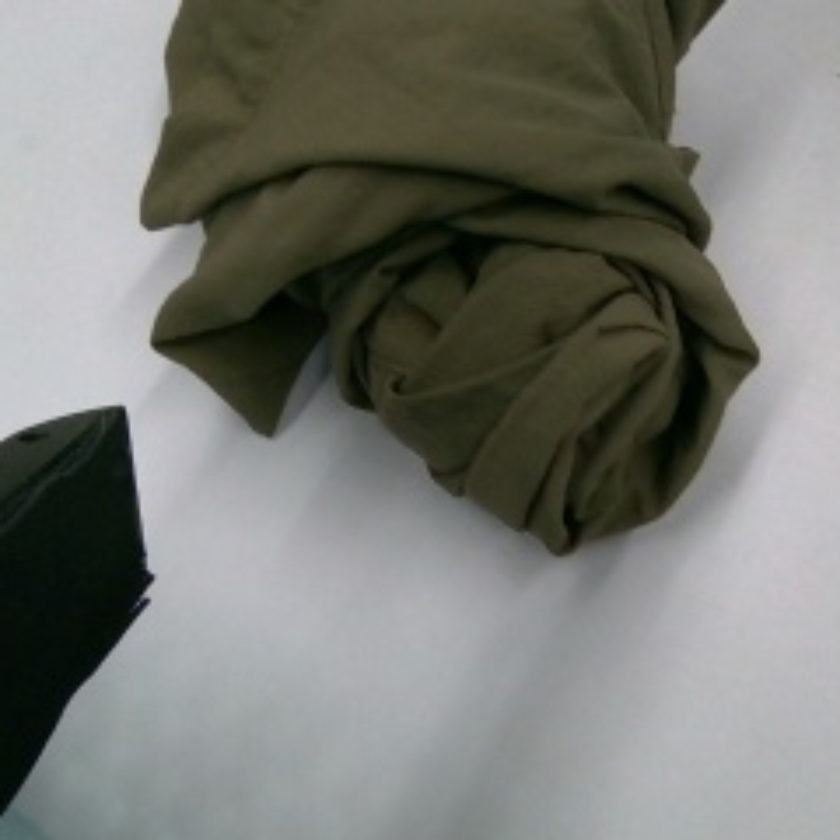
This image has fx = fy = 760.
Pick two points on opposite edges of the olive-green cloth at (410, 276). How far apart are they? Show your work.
Actual size ≈ 11.3 cm
Edge pixels: (194, 276), (715, 276)
Apparent size = 715 − 194 = 521 px
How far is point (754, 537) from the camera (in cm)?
19.2
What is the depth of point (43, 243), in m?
0.24
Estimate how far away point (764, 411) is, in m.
0.20
